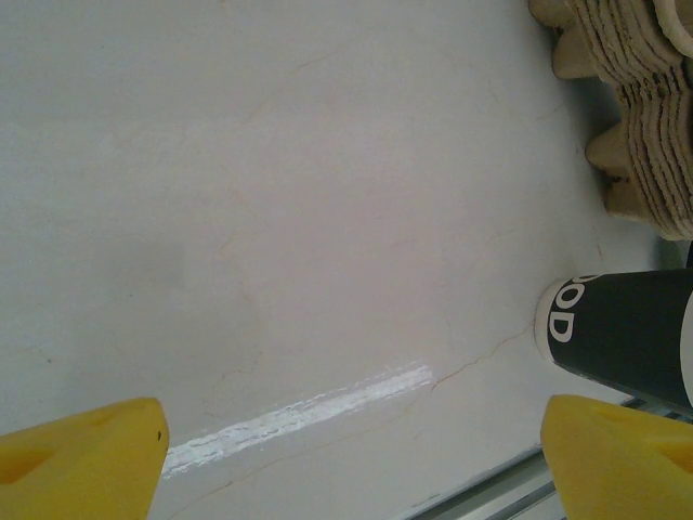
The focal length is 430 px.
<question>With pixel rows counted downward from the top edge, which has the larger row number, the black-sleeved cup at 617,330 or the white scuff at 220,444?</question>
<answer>the white scuff</answer>
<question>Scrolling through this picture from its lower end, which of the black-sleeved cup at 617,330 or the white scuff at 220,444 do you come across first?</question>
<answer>the white scuff</answer>
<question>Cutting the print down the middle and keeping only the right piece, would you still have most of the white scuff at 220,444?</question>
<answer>no</answer>
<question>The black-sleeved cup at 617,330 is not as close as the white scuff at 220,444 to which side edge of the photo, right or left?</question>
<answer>left</answer>
